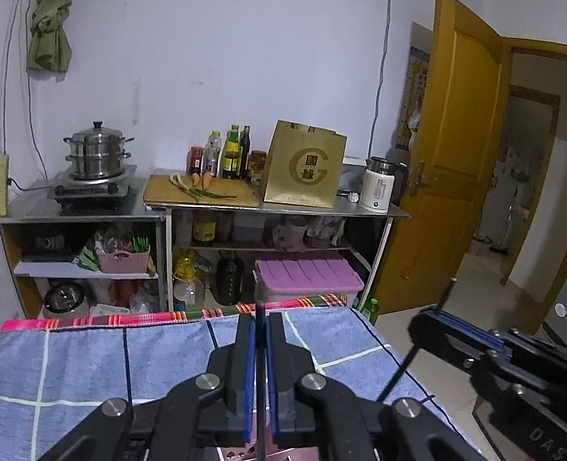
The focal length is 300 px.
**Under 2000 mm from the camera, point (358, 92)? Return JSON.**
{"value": true}

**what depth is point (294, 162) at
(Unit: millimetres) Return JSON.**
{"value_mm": 1148}

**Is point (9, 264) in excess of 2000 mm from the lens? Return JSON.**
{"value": false}

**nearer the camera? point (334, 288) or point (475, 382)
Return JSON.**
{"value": "point (475, 382)"}

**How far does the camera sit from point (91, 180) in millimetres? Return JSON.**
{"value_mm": 988}

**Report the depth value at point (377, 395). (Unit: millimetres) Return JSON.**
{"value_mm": 458}

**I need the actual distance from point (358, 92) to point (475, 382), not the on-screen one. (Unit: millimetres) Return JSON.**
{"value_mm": 1716}

